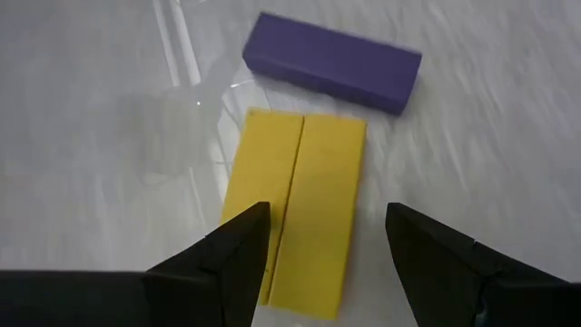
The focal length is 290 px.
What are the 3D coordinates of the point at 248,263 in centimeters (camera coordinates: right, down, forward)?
(-1.2, 2.6, 8.0)

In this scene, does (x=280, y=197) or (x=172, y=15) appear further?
(x=172, y=15)

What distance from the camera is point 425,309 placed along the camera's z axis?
0.259ft

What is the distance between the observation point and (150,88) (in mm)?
150

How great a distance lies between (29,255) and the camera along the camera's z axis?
0.137 meters

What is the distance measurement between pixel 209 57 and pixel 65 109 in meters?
0.082

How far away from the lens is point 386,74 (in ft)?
0.404

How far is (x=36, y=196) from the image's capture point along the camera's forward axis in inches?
5.67

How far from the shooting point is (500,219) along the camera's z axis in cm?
11.6

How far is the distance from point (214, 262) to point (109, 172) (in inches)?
4.23

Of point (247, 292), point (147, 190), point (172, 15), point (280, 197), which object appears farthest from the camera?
point (172, 15)

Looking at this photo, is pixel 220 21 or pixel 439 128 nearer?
pixel 439 128

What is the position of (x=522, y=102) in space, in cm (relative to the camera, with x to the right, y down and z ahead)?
(9.8, -2.8, 12.5)

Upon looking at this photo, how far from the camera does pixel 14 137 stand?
154 mm

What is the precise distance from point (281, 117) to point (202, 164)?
4.5cm

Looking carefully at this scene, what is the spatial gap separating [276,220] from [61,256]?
0.106 metres

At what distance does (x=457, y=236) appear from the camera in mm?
76

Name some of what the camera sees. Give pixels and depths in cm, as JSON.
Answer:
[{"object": "purple bar", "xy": [331, 62], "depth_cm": 12.8}]
